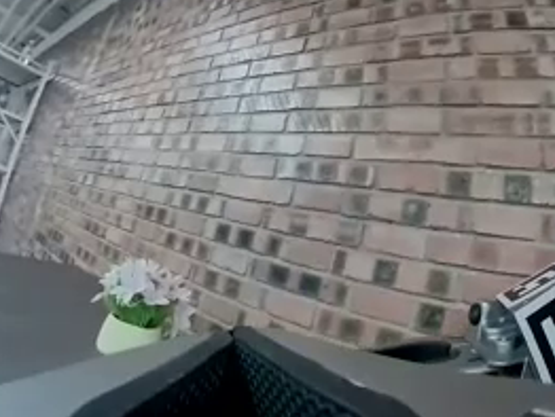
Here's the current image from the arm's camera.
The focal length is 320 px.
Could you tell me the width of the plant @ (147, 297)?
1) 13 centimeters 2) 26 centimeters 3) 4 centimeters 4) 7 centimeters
1
